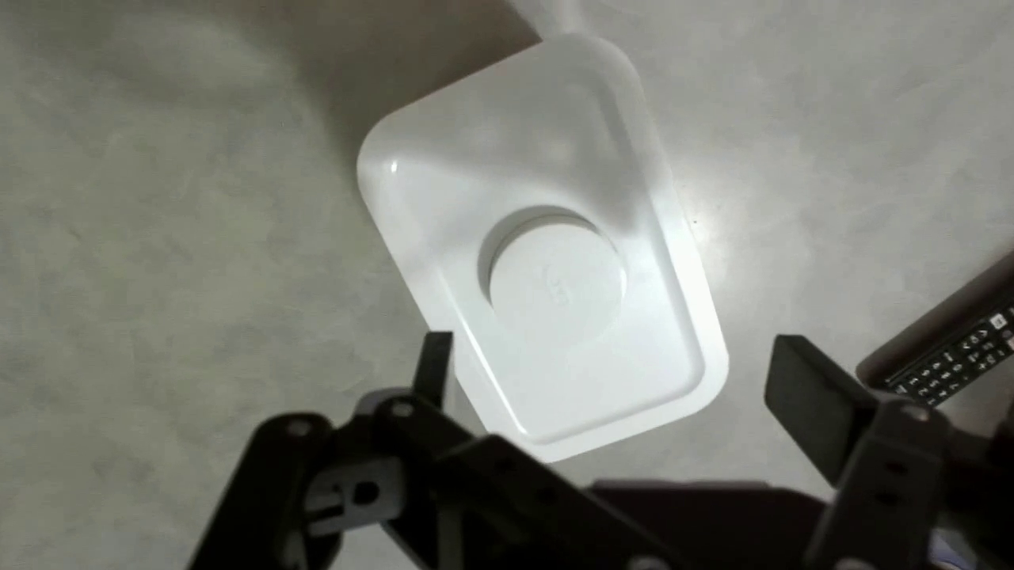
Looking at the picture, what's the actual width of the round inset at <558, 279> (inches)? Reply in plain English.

To grasp the round inset at <558, 279>, the gripper must open about 2.1 in.

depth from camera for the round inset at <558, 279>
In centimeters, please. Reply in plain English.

In camera coordinates, the round inset at <558, 279> has a depth of 22.2 cm.

